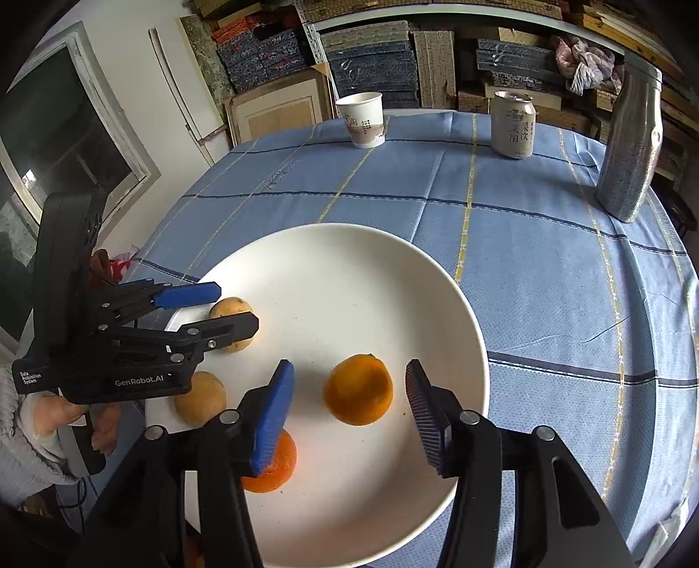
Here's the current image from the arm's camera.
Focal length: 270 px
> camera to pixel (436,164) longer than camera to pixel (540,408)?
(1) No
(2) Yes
(2)
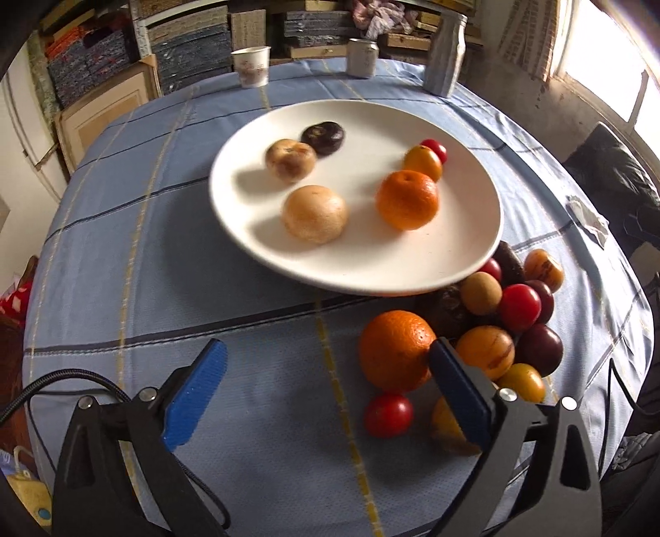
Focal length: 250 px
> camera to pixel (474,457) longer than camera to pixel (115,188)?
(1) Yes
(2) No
(2)
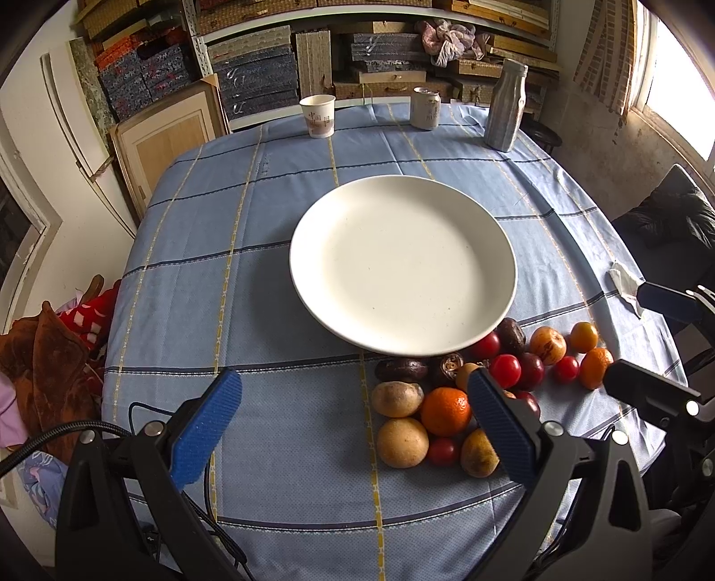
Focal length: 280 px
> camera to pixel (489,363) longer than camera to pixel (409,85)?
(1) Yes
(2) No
(2)
